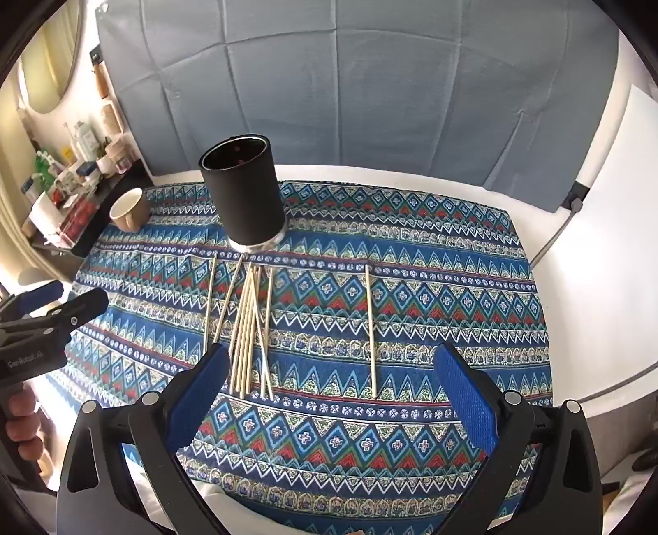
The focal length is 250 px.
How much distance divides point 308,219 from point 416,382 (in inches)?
12.54

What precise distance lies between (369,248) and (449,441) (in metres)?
0.312

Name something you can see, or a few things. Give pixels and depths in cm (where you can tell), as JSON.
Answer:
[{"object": "holder", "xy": [247, 198], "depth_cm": 32.6}, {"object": "lone stick", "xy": [371, 329], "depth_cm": 32.5}, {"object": "white board", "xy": [609, 206]}]

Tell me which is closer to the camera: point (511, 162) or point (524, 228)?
point (511, 162)

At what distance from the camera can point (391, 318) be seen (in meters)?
0.338

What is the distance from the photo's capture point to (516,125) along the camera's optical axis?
32.7cm

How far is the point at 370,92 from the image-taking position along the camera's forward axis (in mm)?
364

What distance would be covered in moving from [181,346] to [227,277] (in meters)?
0.132

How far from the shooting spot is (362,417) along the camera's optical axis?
10.49 inches

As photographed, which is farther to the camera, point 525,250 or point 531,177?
point 525,250

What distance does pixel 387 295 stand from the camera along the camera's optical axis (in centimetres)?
35.8

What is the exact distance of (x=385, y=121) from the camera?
1.346 feet

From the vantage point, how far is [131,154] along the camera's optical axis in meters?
0.507

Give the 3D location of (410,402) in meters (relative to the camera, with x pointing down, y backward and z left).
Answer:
(0.158, -0.273, -0.101)

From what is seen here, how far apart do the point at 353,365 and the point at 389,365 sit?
0.045m

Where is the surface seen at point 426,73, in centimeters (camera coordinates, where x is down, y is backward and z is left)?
(-34.3, -30.7, -16.7)

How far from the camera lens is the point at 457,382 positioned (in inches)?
3.41
